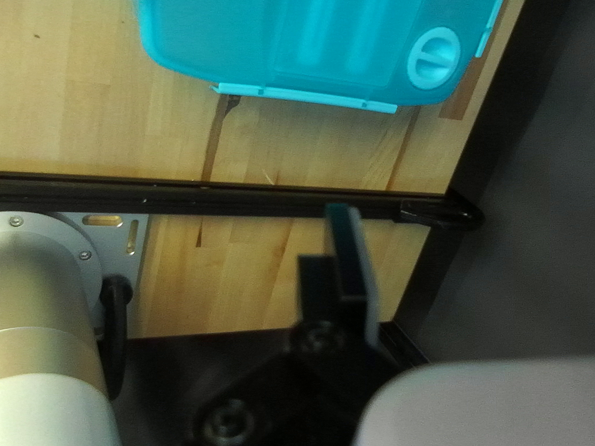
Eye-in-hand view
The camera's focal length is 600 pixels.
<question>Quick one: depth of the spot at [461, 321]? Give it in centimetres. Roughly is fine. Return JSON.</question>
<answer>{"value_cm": 75}</answer>
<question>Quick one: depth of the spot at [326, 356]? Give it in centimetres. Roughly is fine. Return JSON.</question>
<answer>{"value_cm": 11}</answer>
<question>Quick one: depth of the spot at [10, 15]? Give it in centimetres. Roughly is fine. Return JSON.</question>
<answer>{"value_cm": 35}</answer>
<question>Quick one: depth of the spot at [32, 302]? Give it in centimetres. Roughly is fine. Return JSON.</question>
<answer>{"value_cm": 39}</answer>
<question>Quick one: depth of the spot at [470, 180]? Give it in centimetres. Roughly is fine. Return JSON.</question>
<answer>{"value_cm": 74}</answer>
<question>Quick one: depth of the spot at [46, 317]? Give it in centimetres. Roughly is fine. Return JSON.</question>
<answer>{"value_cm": 38}</answer>
